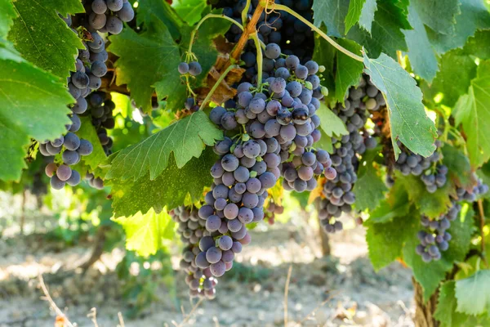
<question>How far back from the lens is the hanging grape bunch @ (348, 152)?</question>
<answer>813 mm</answer>
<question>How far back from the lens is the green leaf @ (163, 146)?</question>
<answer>601 mm</answer>
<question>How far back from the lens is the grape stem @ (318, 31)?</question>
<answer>610 mm</answer>
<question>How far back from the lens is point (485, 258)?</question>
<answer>1061 mm</answer>
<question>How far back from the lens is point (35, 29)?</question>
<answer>550 mm</answer>
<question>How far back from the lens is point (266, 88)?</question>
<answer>615 mm</answer>
